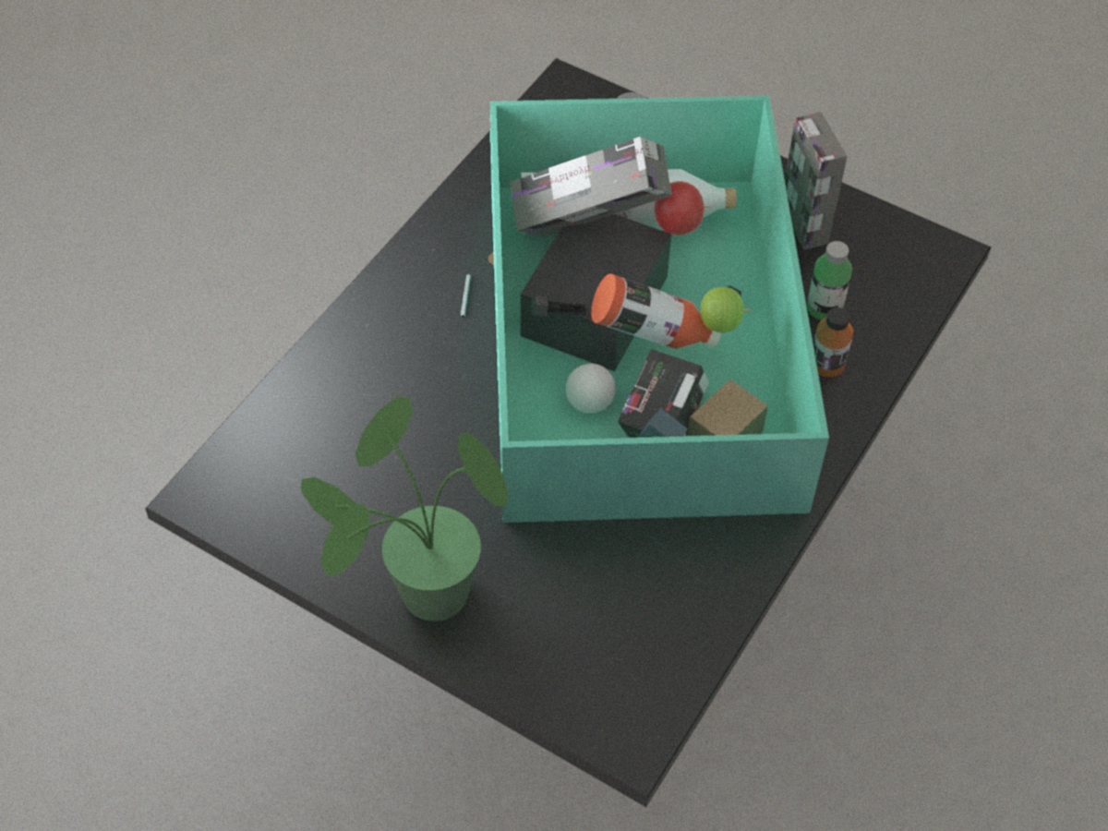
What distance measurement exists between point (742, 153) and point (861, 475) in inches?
30.66

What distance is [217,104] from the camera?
3556 millimetres

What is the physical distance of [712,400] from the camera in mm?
2220

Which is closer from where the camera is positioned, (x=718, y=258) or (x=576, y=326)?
(x=576, y=326)

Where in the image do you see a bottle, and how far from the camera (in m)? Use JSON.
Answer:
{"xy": [833, 343], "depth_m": 2.267}

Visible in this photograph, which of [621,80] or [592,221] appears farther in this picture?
[621,80]

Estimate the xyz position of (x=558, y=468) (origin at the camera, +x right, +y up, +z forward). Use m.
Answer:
(0.005, -0.066, 2.083)

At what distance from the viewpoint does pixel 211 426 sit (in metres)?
3.07

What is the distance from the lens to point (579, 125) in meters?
2.43

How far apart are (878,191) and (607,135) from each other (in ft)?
3.78

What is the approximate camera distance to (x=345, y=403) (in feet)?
7.50

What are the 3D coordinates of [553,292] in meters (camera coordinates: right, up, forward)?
(-0.001, 0.167, 2.281)

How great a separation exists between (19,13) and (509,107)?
70.48 inches

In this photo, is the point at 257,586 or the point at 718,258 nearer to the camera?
the point at 718,258

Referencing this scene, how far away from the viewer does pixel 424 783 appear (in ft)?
8.74

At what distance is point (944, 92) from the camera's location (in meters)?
3.61

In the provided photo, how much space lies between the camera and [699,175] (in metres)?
2.52

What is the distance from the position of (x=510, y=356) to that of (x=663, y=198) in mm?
304
